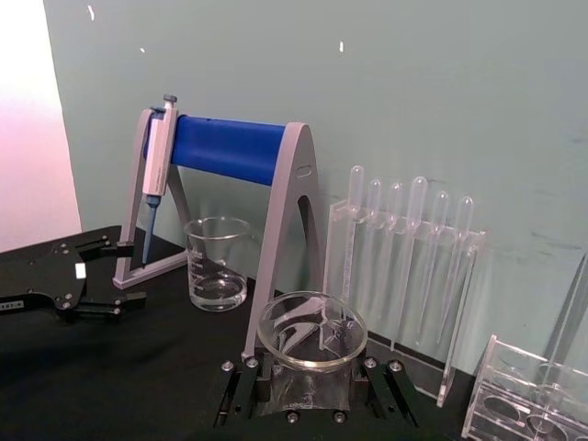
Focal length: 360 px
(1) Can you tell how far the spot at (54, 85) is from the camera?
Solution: 86.6 centimeters.
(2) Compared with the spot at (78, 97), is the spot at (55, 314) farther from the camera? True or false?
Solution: false
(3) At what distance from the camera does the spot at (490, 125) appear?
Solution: 34.5 centimeters from the camera.
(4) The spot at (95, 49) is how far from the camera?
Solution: Looks like 74.2 centimeters.
